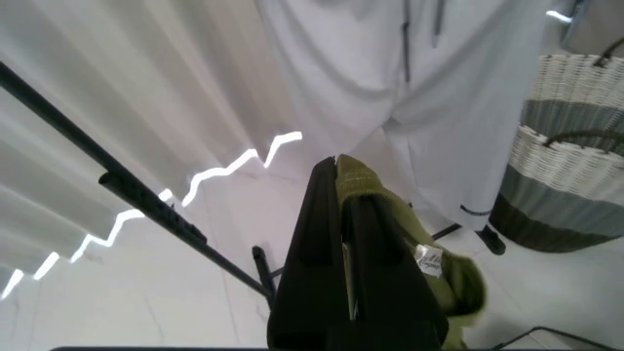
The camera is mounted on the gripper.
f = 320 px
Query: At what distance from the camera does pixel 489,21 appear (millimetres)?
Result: 398 millimetres
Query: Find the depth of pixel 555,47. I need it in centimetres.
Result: 142.4 centimetres
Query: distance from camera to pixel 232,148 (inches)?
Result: 53.7 inches
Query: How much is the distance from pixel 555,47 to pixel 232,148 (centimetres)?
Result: 152.8 centimetres
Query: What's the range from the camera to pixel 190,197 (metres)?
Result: 1.430 metres
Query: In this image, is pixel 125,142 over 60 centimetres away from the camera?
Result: yes
